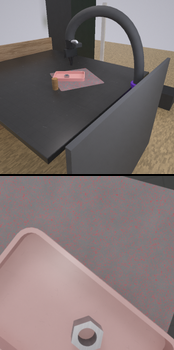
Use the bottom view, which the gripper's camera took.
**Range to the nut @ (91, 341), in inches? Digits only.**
9.0

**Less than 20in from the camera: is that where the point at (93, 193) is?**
yes

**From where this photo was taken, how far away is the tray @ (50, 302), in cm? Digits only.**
23.0

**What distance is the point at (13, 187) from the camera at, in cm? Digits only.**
21.7

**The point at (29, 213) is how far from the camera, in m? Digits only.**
0.221

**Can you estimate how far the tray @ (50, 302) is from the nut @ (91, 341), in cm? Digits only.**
6.3

